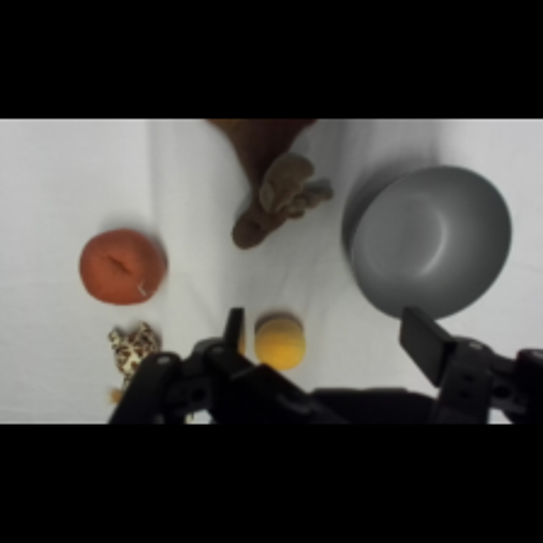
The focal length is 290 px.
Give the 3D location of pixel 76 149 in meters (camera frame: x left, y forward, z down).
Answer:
(0.232, 0.347, -0.150)

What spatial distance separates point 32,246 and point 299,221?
0.348m

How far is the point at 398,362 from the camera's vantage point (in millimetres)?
442

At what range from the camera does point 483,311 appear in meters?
0.418

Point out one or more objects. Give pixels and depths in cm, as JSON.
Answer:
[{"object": "grey bowl", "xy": [430, 241], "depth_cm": 37.9}, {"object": "deer", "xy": [277, 187], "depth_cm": 29.9}]

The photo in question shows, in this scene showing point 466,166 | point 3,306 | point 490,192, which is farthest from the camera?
point 3,306

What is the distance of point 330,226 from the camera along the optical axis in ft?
1.241

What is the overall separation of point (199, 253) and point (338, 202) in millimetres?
190

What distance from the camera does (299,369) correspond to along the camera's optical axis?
1.458 feet

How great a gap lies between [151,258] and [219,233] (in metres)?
0.088

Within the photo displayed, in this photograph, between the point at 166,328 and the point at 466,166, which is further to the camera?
the point at 166,328

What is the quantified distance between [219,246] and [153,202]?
0.316ft

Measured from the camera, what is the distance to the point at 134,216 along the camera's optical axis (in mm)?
372

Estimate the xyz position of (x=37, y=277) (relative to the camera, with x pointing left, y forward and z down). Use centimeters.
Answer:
(31.7, 39.5, 0.3)

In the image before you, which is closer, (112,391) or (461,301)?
(461,301)

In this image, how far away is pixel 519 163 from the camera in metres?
0.357

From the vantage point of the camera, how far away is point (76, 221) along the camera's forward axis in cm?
37.3

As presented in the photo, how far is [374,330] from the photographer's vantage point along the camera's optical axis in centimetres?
42.5
